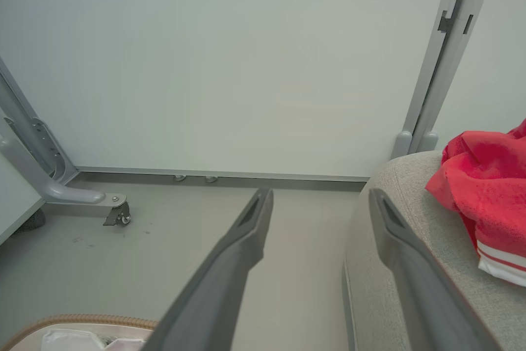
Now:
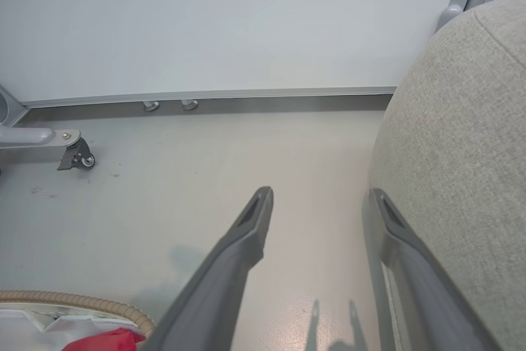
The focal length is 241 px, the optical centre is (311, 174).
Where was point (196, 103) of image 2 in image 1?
[216, 178]
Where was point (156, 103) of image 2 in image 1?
[184, 176]
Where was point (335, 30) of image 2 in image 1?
[325, 142]
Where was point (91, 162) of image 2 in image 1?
[128, 220]
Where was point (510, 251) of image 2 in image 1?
[389, 286]
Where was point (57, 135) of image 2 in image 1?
[107, 197]
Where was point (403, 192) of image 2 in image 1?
[356, 259]
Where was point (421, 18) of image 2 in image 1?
[383, 138]
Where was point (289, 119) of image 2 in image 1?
[288, 195]
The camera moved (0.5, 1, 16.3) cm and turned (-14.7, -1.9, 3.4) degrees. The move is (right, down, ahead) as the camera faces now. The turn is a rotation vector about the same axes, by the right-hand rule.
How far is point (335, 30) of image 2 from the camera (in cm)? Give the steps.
Same point in image 1: (325, 142)
Lens distortion: small
Corrected for the turn = (325, 142) rotated by (14.7, 1.9, -3.4) degrees = (330, 74)
Parallax in y = 74 − 30 = 44 px
Pixels from centre = 74 − 174 = -100 px
Depth = (focal length × move down − pixels from centre × move ahead) / parallax = (241 × 1 − (-100) × 16.3) / 44 = (241 − (-1630)) / 44 = 1871 / 44 = 42.5 cm
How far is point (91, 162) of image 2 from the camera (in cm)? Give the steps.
Same point in image 1: (128, 220)
Lens distortion: too large to triangulate
Estimated depth ≈ 49.8 cm
